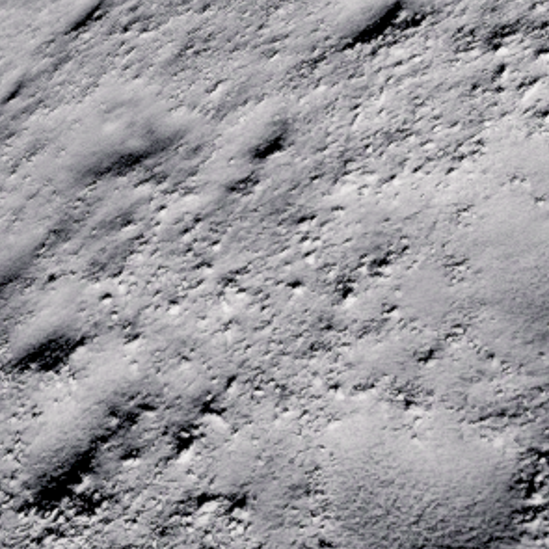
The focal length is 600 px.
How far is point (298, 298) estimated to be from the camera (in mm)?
3812

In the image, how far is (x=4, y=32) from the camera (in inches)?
317

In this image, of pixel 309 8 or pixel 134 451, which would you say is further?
pixel 309 8

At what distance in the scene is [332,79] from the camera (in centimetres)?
477

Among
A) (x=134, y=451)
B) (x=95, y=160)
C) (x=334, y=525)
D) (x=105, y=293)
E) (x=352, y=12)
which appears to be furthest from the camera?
(x=95, y=160)

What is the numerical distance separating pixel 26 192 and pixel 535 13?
4587 mm

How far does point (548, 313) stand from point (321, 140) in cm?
200

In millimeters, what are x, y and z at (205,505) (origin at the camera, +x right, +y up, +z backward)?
(-396, -1269, -3289)

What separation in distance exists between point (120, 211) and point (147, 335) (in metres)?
1.37

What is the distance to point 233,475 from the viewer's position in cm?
333

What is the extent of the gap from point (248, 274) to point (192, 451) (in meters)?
1.22

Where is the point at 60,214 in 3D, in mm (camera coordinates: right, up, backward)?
(-1987, 551, -5270)

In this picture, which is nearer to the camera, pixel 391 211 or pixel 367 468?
pixel 367 468

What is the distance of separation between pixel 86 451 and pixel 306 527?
5.06ft

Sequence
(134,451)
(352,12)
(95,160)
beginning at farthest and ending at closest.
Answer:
1. (95,160)
2. (352,12)
3. (134,451)

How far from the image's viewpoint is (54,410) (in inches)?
159

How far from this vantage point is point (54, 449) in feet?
12.6

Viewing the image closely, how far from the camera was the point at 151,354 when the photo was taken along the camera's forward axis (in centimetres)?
400

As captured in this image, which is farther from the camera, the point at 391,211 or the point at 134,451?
the point at 391,211

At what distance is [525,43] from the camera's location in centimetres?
423

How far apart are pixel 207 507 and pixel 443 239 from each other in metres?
2.05

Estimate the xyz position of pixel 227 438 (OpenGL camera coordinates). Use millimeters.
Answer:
(-287, -944, -3461)

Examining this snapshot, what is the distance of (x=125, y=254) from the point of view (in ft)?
15.2
